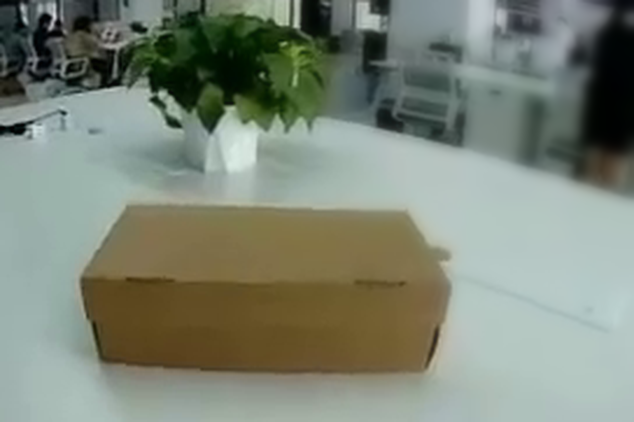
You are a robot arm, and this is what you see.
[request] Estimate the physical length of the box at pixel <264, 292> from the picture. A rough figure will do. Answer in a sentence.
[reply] I'd guess 0.30 m.
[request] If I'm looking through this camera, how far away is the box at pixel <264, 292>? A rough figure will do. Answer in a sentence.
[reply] The box at pixel <264, 292> sits about 0.37 m away.
